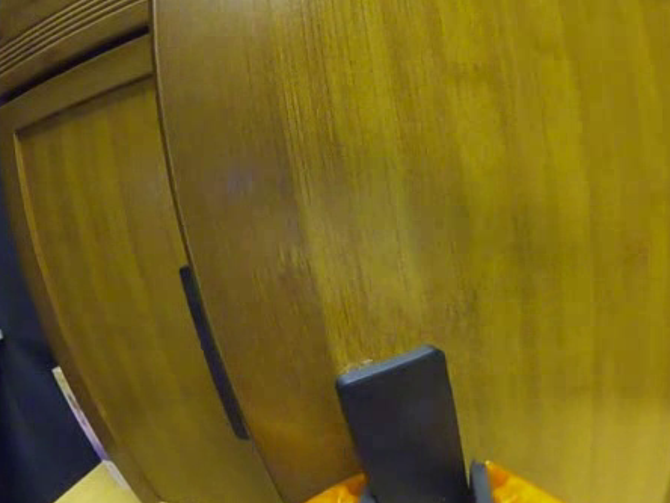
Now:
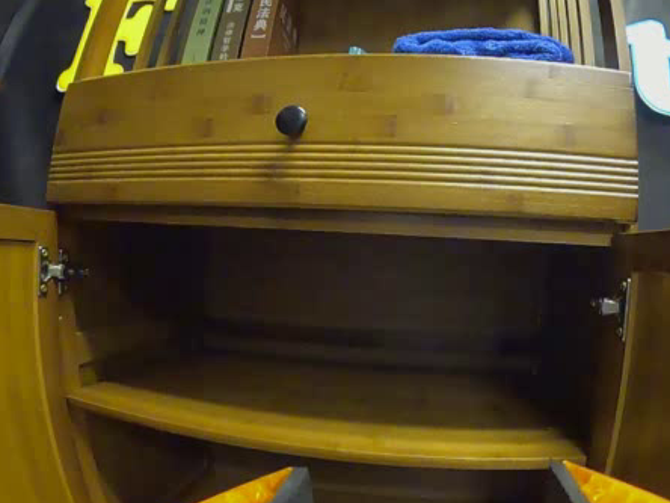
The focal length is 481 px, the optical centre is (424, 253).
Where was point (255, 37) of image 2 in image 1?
out of view
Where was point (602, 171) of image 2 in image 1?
moved
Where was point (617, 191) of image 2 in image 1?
moved
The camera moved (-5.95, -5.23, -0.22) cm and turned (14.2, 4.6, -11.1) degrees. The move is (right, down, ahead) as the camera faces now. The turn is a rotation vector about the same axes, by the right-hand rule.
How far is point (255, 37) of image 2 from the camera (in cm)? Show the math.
In image 1: out of view, so can't triangulate
Depth: about 38.7 cm
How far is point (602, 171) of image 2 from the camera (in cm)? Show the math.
In image 1: it moved, so can't triangulate
Depth: about 22.1 cm
